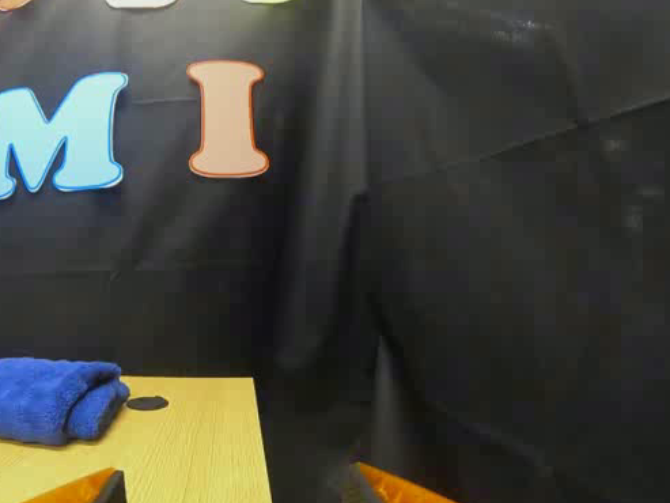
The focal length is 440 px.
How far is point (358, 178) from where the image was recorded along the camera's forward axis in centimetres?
71.6

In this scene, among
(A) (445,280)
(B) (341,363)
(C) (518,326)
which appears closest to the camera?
(C) (518,326)

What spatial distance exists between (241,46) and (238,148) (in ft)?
0.72

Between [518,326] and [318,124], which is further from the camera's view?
[318,124]

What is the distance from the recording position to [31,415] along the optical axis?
302mm

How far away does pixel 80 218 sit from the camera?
637 mm

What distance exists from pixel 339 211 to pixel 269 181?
0.410 ft

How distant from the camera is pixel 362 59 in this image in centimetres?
69.3

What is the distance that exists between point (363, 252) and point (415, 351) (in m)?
0.20

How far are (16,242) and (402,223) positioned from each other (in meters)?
0.63

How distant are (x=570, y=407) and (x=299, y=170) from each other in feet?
1.84

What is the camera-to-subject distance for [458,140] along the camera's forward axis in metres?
0.63

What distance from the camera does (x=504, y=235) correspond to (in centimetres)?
55.5

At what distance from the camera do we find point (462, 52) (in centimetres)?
59.2

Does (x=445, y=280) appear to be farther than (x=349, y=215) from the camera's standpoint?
No

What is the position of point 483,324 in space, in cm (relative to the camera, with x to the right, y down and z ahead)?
(19.7, 10.2, 55.4)

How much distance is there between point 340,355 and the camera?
0.72 metres

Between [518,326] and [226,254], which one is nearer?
[518,326]

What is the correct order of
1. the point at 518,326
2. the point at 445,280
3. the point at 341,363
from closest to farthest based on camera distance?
1. the point at 518,326
2. the point at 445,280
3. the point at 341,363

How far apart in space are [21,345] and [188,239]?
0.36m

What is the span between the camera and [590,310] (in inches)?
17.66

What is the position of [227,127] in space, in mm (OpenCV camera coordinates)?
(-167, -238, 693)

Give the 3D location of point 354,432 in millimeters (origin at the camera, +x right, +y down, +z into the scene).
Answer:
(44, 354, 710)
